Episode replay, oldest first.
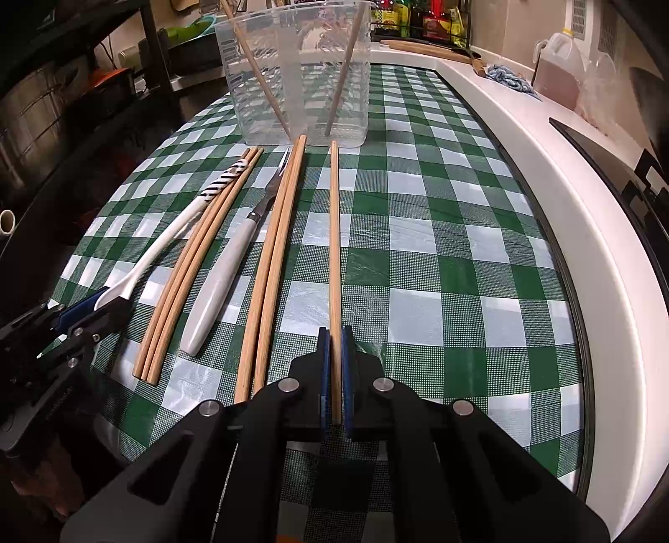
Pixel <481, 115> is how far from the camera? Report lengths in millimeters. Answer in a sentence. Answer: Pixel <481, 115> sits about 262 mm away.
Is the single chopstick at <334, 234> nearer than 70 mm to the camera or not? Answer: No
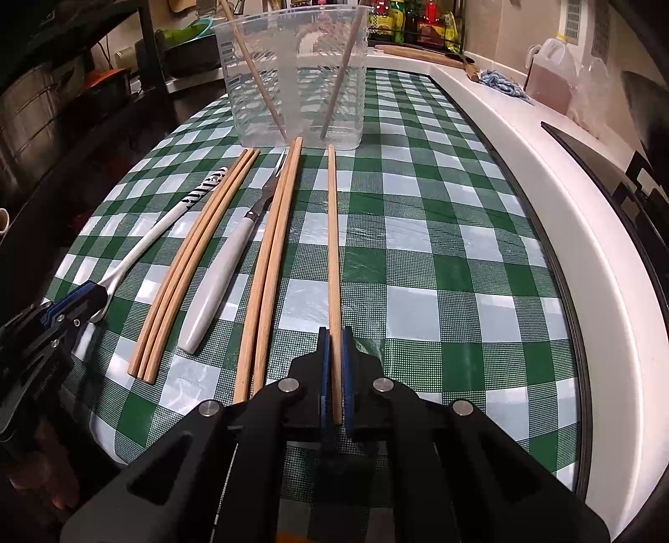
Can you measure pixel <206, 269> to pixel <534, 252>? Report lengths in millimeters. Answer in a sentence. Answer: That's roughly 245 mm.
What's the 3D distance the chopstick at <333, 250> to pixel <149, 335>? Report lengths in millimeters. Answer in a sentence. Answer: It's about 129 mm.
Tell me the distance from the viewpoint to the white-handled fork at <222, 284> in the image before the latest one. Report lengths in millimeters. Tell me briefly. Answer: Roughly 140 mm from the viewpoint.
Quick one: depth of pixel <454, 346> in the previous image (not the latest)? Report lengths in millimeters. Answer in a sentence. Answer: Pixel <454, 346> in the previous image (not the latest) sits about 122 mm away.
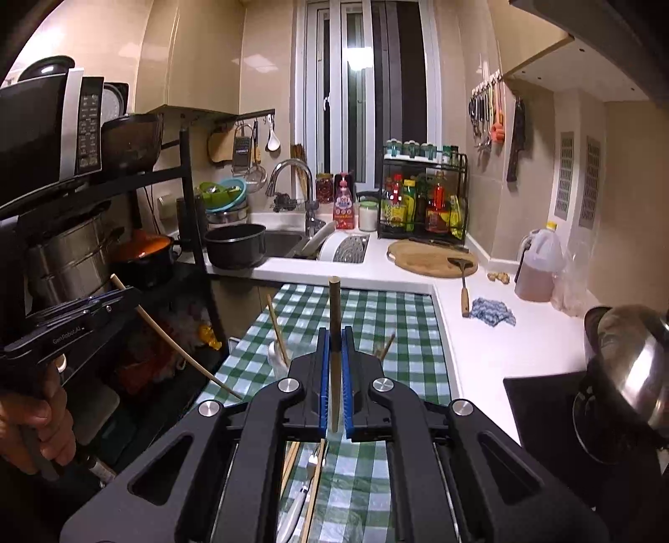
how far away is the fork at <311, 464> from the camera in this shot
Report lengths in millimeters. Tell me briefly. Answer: About 315 mm.
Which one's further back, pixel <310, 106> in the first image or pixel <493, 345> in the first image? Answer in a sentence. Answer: That's pixel <310, 106> in the first image.
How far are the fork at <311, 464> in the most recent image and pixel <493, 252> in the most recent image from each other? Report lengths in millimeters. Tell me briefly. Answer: 822 mm or so.
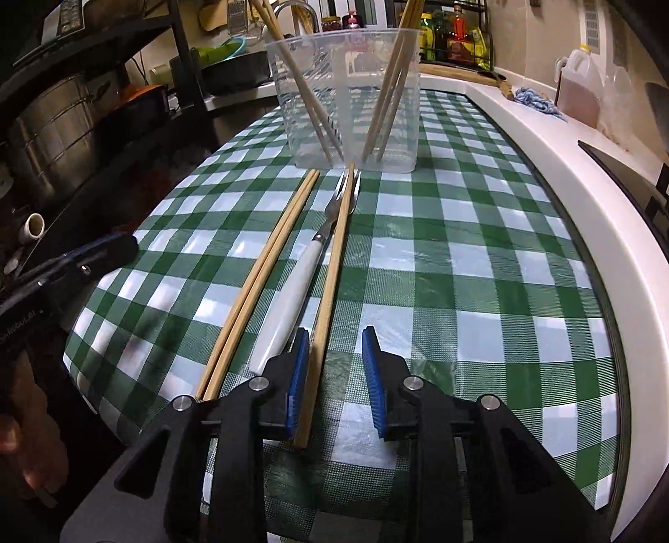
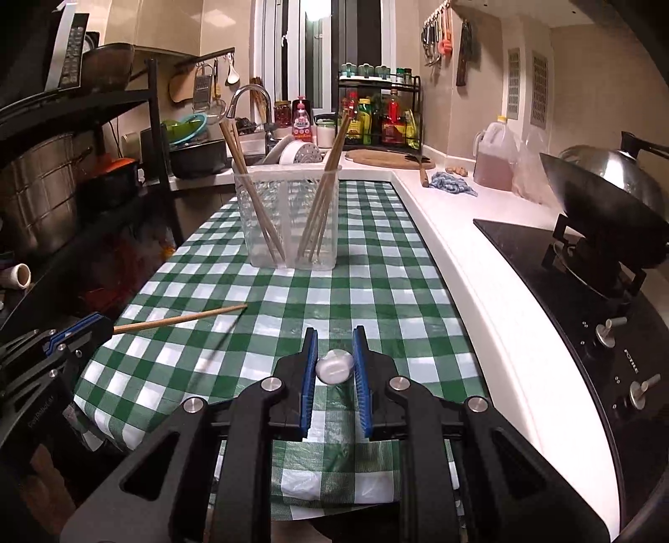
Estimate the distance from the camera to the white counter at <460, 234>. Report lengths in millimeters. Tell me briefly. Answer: Roughly 382 mm.
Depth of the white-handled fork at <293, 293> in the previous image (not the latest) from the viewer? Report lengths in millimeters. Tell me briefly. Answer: Estimated at 152 mm.
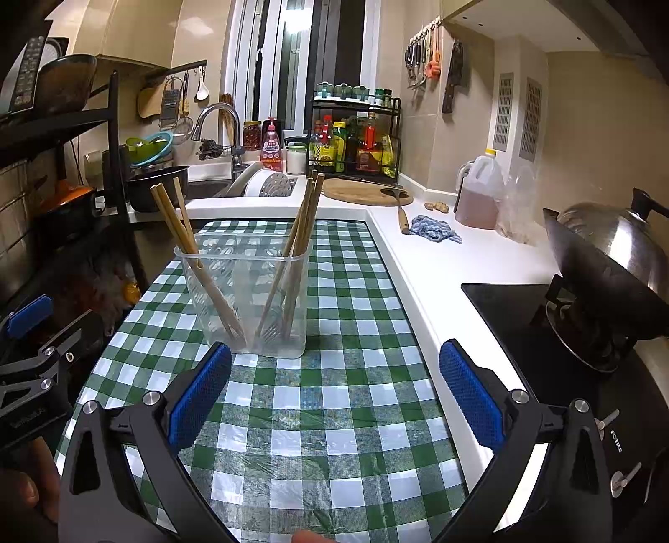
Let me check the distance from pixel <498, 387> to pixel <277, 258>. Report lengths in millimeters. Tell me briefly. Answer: ~212 mm
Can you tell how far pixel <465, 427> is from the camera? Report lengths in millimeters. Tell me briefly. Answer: Depth: 193 mm.
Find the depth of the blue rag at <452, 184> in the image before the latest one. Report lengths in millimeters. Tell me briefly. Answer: Maybe 582 mm.
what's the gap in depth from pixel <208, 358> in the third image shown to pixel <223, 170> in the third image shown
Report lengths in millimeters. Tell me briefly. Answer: About 374 mm.
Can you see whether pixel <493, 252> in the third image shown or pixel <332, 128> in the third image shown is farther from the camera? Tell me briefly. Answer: pixel <332, 128> in the third image shown
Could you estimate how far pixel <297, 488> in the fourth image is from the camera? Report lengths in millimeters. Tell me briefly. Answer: Estimated at 89 mm.
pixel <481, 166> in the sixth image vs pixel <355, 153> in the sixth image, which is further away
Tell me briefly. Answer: Pixel <355, 153> in the sixth image, I'd say.
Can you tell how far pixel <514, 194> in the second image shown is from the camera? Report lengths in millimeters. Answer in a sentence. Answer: It's about 204 mm away.
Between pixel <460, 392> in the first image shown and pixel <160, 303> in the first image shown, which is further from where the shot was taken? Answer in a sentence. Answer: Pixel <160, 303> in the first image shown is the more distant one.
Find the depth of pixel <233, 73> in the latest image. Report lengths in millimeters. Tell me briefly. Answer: 969 mm, roughly.
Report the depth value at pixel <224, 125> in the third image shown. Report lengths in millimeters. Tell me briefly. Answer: Roughly 1194 mm.
